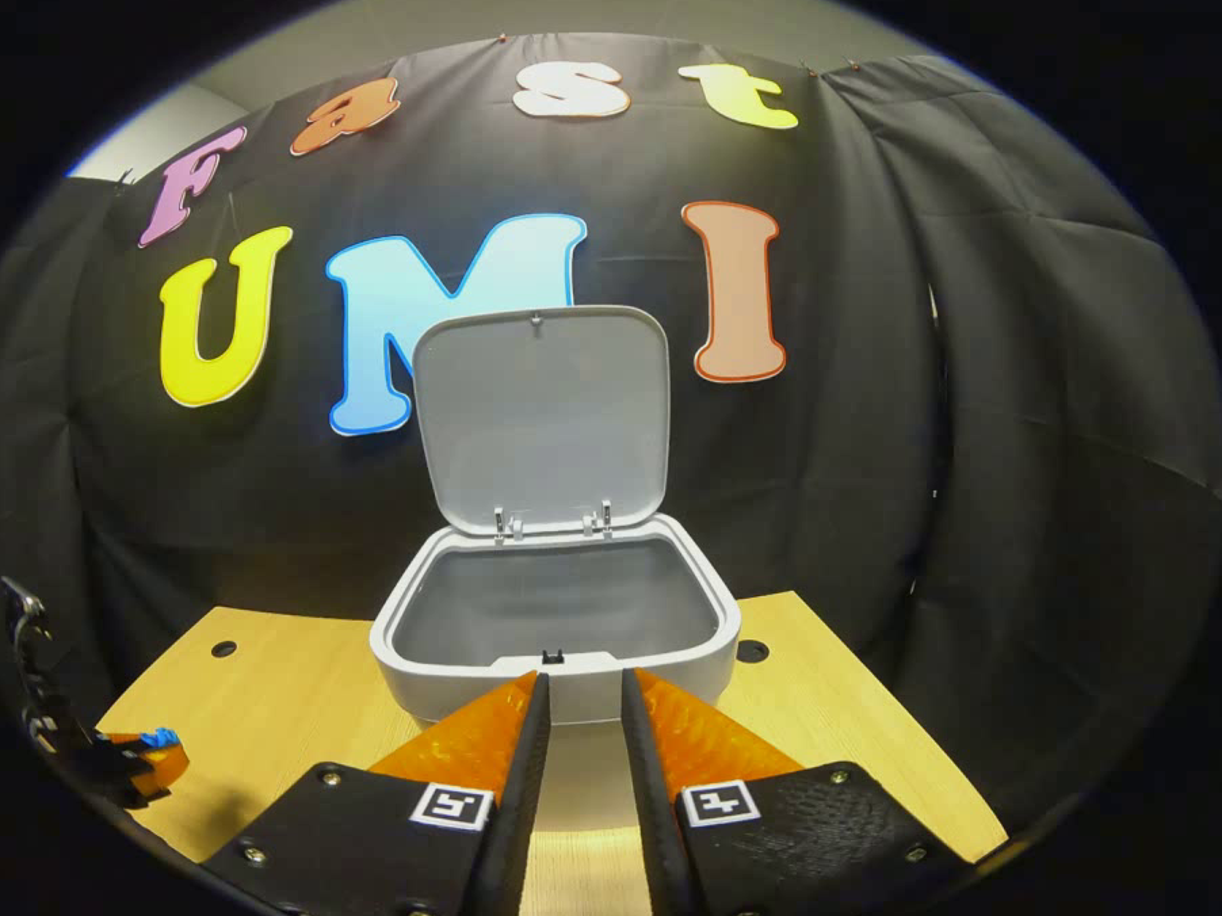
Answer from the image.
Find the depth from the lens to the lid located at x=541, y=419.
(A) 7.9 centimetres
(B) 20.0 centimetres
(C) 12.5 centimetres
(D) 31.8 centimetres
(D) 31.8 centimetres
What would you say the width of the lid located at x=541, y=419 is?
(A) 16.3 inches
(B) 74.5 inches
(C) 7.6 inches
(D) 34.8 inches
(C) 7.6 inches
